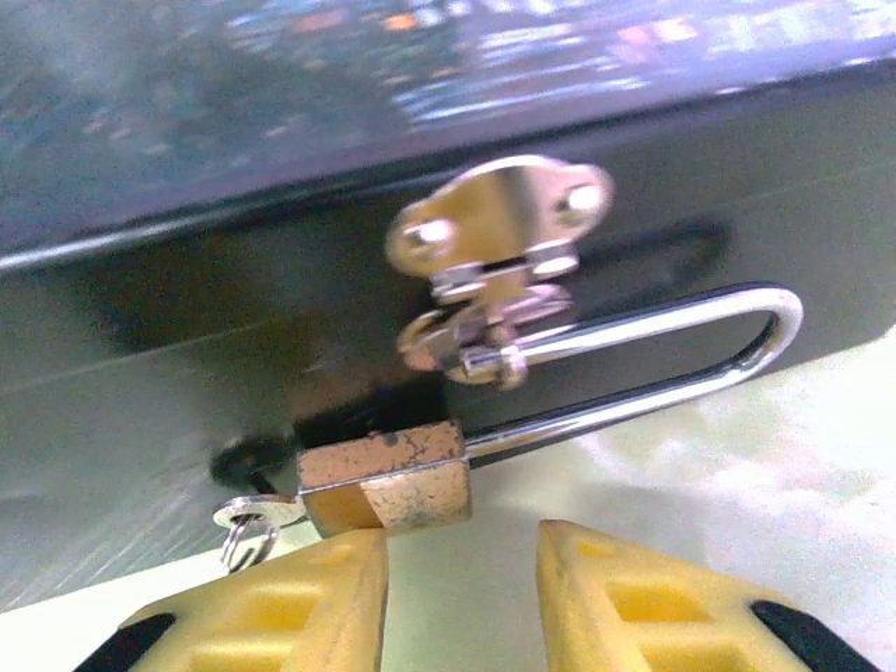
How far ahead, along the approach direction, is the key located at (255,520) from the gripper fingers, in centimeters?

0.8 centimetres

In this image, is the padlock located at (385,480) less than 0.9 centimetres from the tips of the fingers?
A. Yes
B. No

B. No

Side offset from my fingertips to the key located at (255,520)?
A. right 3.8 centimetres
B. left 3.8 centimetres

B. left 3.8 centimetres

